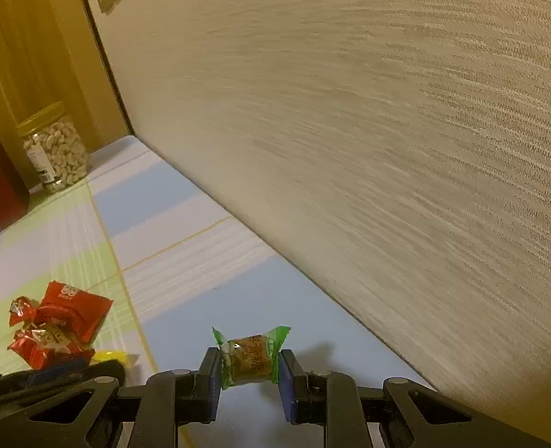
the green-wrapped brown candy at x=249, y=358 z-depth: 0.132 metres
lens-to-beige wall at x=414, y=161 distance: 0.123 metres
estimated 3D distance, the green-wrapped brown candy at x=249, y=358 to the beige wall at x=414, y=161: 0.100 metres
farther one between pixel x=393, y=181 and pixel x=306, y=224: Pixel x=306, y=224
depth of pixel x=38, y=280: 0.319 metres
